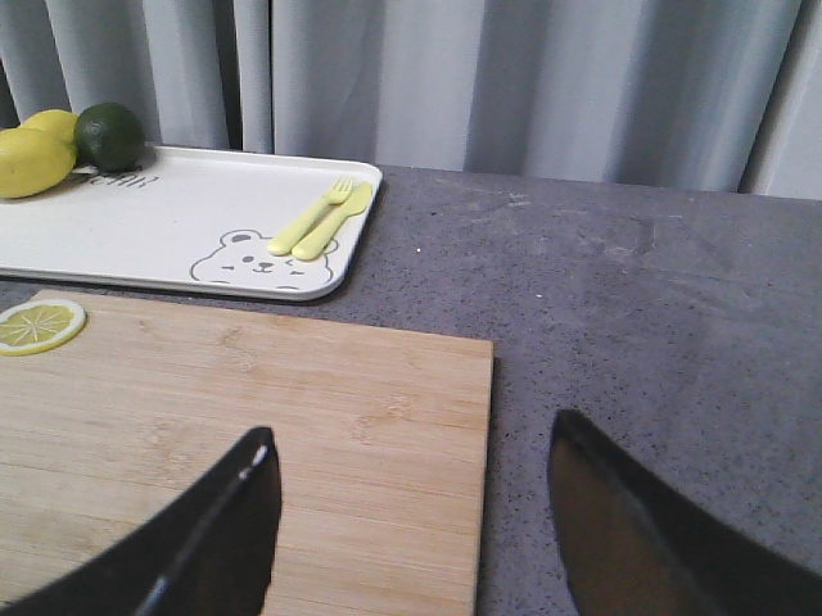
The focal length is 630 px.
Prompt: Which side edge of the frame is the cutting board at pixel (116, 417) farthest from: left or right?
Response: right

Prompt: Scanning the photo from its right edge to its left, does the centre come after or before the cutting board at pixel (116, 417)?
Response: before

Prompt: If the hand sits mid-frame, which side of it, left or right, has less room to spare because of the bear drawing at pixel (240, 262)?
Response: left

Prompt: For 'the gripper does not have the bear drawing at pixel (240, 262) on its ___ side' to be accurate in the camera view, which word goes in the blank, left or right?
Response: right

